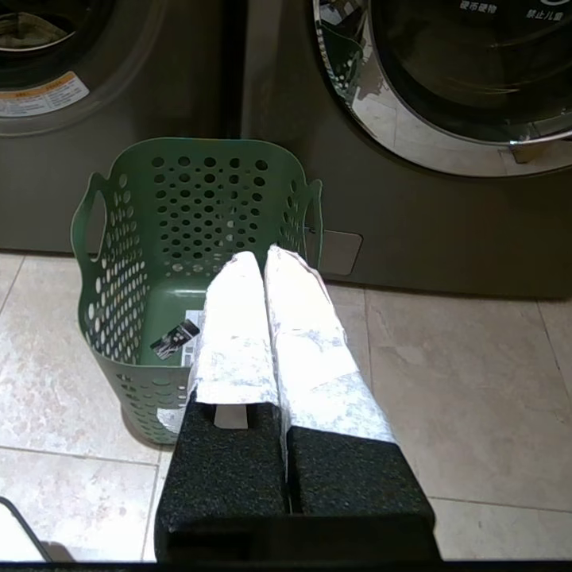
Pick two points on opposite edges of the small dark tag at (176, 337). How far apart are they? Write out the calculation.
Real size ≈ 8.8 cm
Endpoints: (156, 354), (193, 324)
Size in the image = √((193 - 156)² + (354 - 324)²) = 48 px
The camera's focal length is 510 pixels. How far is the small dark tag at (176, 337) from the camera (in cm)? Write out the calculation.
Depth = focal length × real size / size in the image = 510 × 8.8 / 48 = 93.5 cm
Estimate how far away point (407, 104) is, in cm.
67.4
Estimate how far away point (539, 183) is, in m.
0.758
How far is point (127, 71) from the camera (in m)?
0.711
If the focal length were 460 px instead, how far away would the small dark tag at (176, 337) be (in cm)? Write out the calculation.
Depth = focal length × real size / size in the image = 460 × 8.8 / 48 = 84.3 cm
